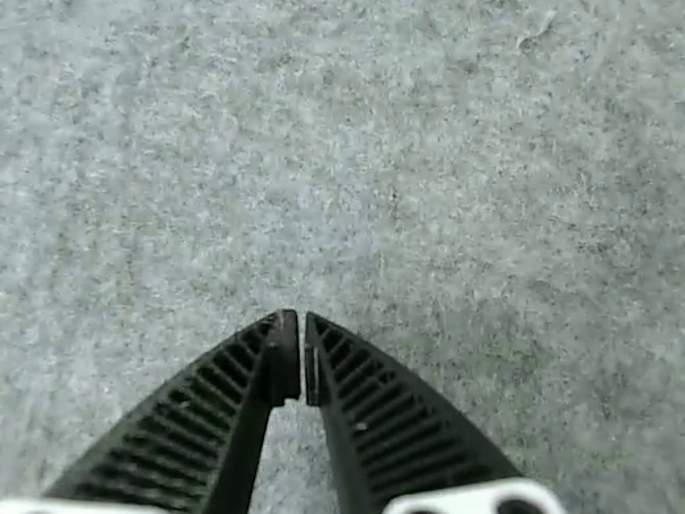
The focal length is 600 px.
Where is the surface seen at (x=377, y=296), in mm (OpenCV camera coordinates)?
(9, 11, 161)

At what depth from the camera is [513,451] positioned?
0.150m

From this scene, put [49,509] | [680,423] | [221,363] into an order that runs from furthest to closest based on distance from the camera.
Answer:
[680,423]
[221,363]
[49,509]

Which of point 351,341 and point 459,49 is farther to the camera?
point 459,49

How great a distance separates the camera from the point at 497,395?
15.3 centimetres

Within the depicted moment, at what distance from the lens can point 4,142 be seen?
180 mm

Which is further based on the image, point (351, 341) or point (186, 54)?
point (186, 54)

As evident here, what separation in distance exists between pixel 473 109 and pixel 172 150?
8.9 centimetres

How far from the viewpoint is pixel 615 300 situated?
15.7cm

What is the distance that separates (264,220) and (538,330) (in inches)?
3.09

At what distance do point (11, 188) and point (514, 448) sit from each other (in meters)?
0.158

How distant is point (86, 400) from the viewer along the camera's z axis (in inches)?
6.28

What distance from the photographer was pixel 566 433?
0.150m

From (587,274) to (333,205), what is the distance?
0.227 feet

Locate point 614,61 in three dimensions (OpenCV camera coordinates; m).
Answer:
(0.079, -0.057, 0.174)

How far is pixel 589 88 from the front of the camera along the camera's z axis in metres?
0.172

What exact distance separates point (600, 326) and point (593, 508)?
1.69 inches

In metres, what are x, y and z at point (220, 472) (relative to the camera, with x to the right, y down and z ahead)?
(-0.017, 0.031, 0.087)

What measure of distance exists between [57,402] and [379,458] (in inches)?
4.28

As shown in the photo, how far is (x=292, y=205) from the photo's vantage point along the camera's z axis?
0.168 metres

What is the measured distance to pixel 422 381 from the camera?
4.05 inches

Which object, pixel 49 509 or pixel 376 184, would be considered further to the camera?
pixel 376 184

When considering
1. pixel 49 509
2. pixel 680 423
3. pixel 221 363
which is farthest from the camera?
pixel 680 423
